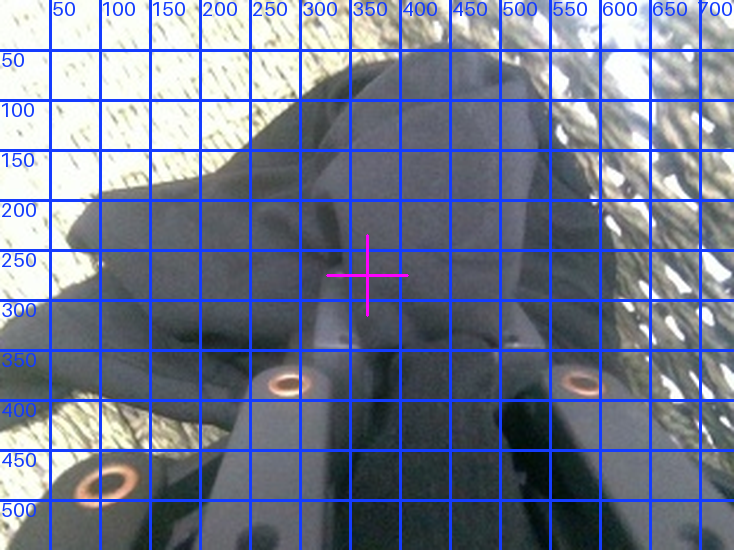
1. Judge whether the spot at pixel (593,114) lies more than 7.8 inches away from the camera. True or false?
false
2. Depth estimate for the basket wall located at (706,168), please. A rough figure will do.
4 inches
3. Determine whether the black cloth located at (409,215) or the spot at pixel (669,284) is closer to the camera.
the black cloth located at (409,215)
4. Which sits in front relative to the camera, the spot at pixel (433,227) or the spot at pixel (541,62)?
the spot at pixel (433,227)
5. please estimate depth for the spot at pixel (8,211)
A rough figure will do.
6 inches
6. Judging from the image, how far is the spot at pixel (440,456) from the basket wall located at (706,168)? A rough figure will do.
3 inches
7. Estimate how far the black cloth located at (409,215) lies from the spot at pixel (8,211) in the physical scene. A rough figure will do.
5 inches
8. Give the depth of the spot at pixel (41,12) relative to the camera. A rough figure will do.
7 inches
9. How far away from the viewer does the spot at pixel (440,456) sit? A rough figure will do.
3 inches
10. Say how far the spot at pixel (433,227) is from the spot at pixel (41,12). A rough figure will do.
6 inches
